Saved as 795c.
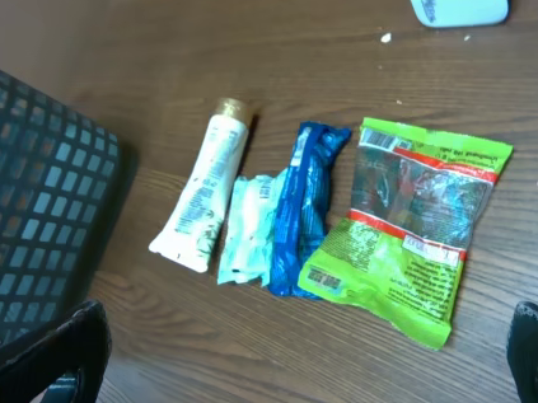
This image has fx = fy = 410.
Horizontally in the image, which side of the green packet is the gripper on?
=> left
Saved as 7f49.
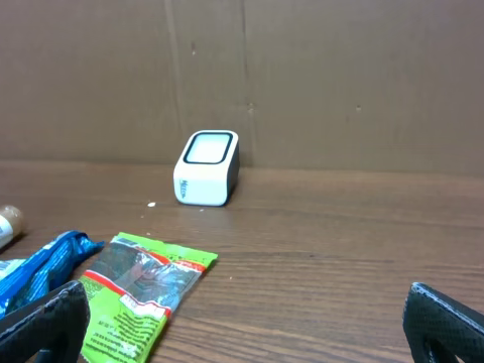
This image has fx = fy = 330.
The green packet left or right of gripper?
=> left
